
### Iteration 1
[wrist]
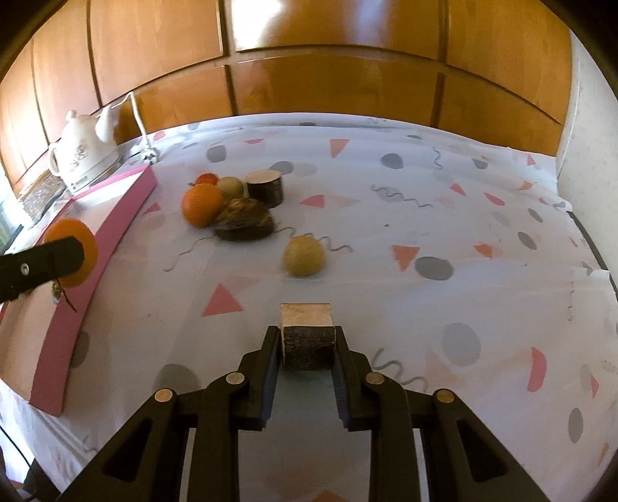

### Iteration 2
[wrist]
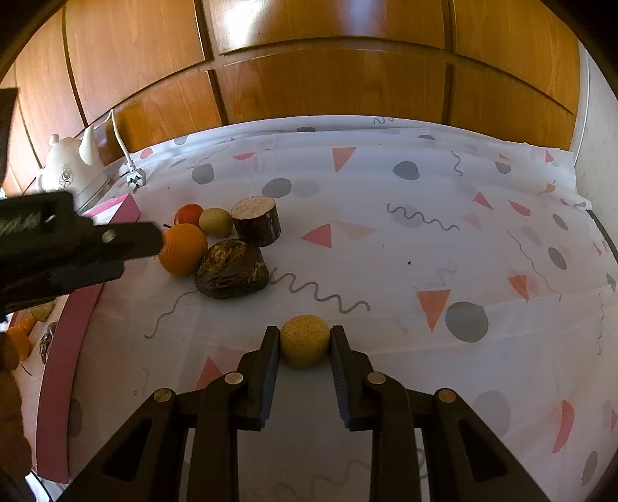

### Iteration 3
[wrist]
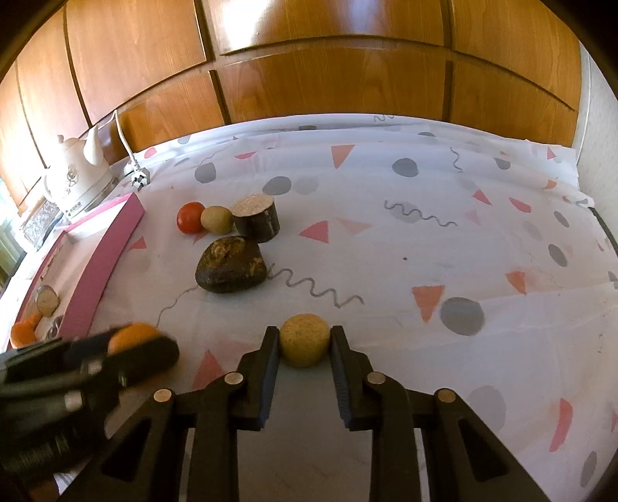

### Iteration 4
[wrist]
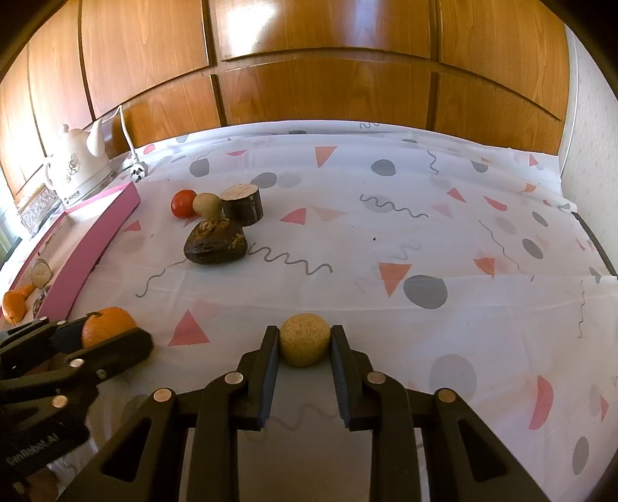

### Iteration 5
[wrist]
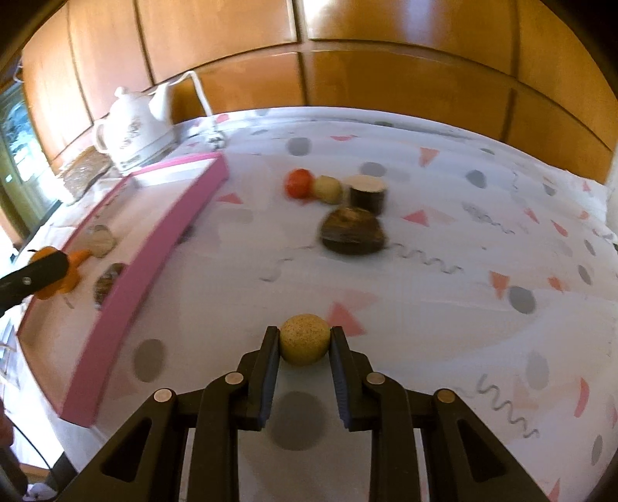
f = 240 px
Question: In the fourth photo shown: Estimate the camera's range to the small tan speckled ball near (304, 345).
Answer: 10.4 cm

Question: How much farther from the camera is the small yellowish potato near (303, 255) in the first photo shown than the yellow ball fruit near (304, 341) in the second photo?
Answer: 3.9 cm

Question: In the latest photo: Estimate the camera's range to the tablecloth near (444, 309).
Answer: 13.5 cm

